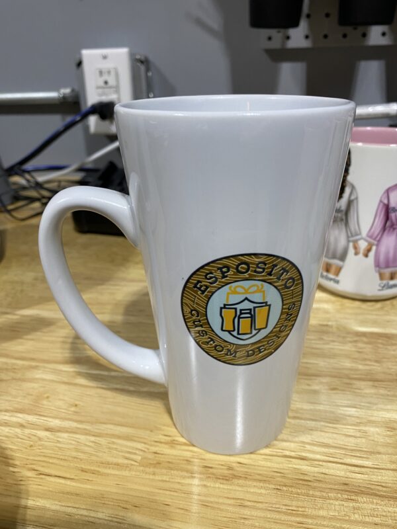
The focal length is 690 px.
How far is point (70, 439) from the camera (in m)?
0.31
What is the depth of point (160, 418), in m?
0.32
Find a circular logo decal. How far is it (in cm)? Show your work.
Position in the image: (242, 306)
Edges: (189, 331), (300, 277)
Apparent span = sqrt((300 - 189)**2 + (331 - 277)**2) = 123 px
Actual span ~ 4.7 cm
Distance from the camera = focal length * actual span / apparent span = 690 * 4.7 / 123 = 26.4 cm
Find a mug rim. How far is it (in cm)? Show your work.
Position in the image: (202, 100)
Edges: (114, 108), (354, 104)
Apparent span = sqrt((354 - 114)**2 + (108 - 104)**2) = 240 px
Actual span ~ 10.0 cm
Distance from the camera = focal length * actual span / apparent span = 690 * 10.0 / 240 = 28.8 cm
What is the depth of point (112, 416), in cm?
32.3
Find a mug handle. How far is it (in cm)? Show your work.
Position in the image: (69, 288)
Edges: (66, 189), (120, 367)
Apparent span = sqrt((120 - 66)**2 + (367 - 189)**2) = 186 px
Actual span ~ 7.8 cm
Distance from the camera = focal length * actual span / apparent span = 690 * 7.8 / 186 = 28.9 cm
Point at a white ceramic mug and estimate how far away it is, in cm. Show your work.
Position in the image: (216, 251)
Edges: (198, 444), (232, 95)
Apparent span = sqrt((232 - 198)**2 + (444 - 95)**2) = 351 px
Actual span ~ 13.2 cm
Distance from the camera = focal length * actual span / apparent span = 690 * 13.2 / 351 = 25.9 cm
